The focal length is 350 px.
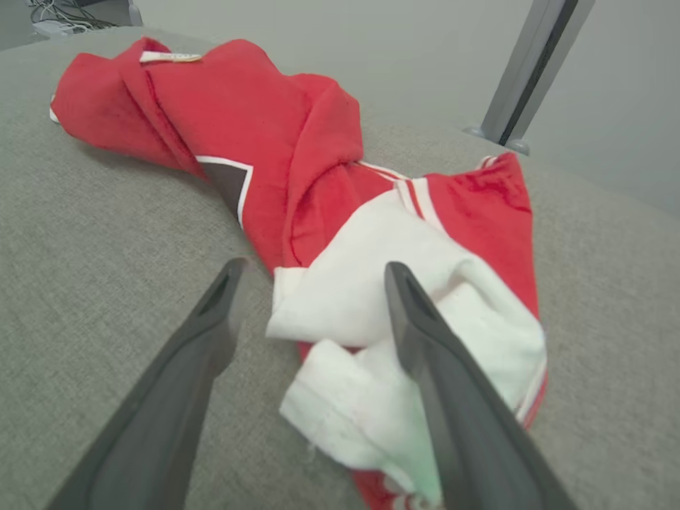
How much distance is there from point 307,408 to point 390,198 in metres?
0.10

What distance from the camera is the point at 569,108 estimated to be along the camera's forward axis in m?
0.51

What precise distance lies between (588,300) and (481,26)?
46.8cm

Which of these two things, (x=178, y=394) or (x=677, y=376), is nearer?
(x=178, y=394)

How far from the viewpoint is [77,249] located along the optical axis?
0.543ft

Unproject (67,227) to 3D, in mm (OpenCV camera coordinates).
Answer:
(-145, -14, 174)

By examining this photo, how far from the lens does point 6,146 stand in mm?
213

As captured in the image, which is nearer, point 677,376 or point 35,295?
point 35,295

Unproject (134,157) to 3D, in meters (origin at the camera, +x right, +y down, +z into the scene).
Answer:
(-0.124, -0.059, 0.202)

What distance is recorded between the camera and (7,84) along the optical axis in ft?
0.90

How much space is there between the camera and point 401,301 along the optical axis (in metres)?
0.09

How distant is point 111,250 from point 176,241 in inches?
1.24

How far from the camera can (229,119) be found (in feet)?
0.60

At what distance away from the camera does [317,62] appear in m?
0.67

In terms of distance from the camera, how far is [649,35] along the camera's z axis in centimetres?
41.7

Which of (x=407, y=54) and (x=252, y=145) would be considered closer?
(x=252, y=145)

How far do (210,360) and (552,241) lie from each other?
0.729ft
